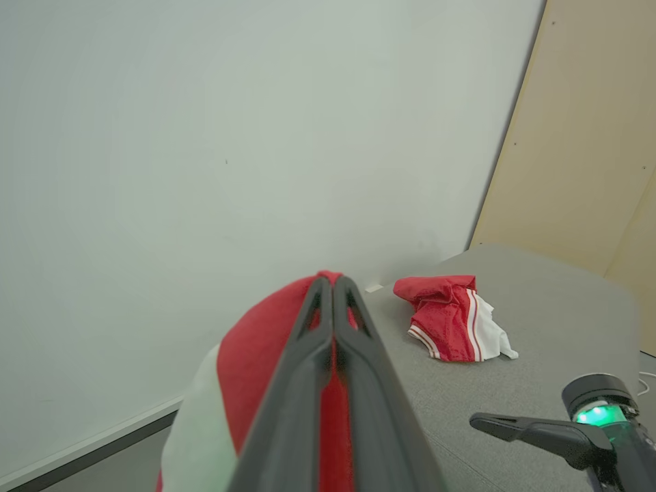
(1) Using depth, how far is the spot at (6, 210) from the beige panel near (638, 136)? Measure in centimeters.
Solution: 186.3 cm.
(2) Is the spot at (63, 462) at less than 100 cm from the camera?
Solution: Yep.
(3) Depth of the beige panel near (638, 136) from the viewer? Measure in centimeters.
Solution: 125.7 cm.
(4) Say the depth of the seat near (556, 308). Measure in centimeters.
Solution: 77.2 cm.
